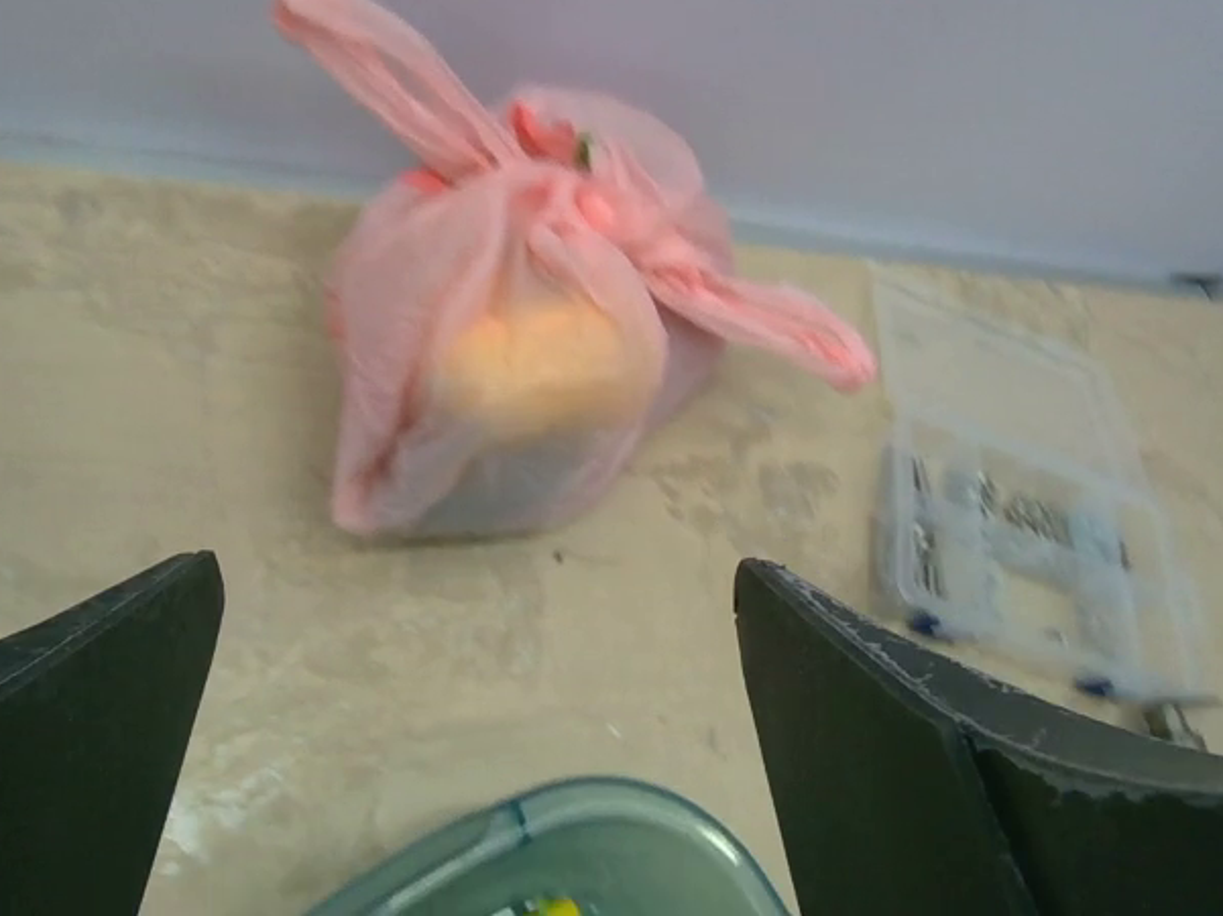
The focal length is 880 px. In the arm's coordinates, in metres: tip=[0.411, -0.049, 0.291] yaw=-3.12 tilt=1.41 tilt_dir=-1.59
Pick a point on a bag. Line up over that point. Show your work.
Bag: pixel (521, 347)
Spot straight below the gripper: (317, 817)
Error right in the image ~ 0.054 m
Error up in the image ~ 0.172 m
Image right, in the arm's axes = (cos(yaw), sin(yaw)) = (cos(-3.12), sin(-3.12)) = (-1.000, -0.022)
Image up, in the arm's axes = (-sin(yaw), cos(yaw)) = (0.022, -1.000)
Move = error right * image right + error up * image up = 0.054 * (-1.000, -0.022) + 0.172 * (0.022, -1.000) = (-0.050, -0.173) m
Target = tip + move = (0.411, -0.049) + (-0.050, -0.173) = (0.361, -0.222) m
Distance to move = sqrt((-0.050)**2 + (-0.173)**2) = 0.180 m
Lined up before moving (within 0.02 m)? 0.180 >= 0.02, so no
